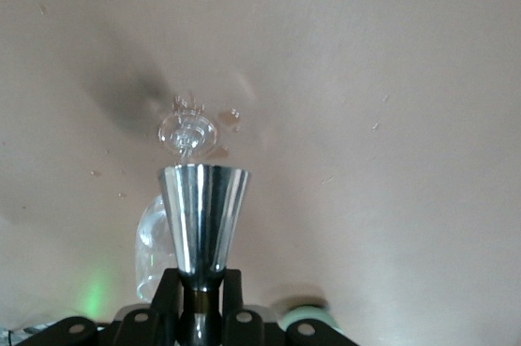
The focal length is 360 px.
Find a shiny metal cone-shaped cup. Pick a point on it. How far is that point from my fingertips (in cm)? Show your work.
Where the fingertips would meet: pixel (201, 304), depth ~ 16.4 cm
Shiny metal cone-shaped cup: pixel (203, 195), depth ~ 14.5 cm
Ahead = object depth - fingertip depth = 14.5 - 16.4 = -1.9 cm
Right of the fingertips ~ 0.2 cm
Down from the fingertips ~ -5.1 cm
Straight-line distance = sqrt(ahead**2 + right**2 + down**2) = sqrt((-1.9)**2 + 0.2**2 + (-5.1)**2) = 5.4 cm
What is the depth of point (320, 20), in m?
0.33
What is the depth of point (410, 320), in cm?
85.5
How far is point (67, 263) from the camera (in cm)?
63.3
